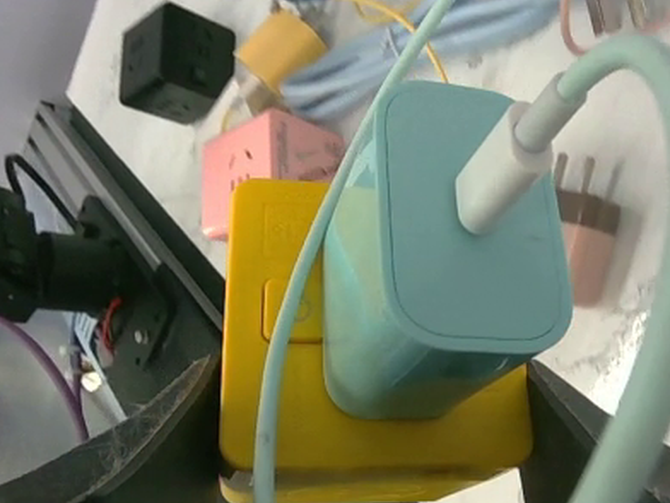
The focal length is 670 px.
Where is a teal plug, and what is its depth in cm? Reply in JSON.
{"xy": [438, 307], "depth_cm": 8.6}
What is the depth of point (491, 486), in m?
0.303
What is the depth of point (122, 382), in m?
0.533
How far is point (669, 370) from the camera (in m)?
0.053
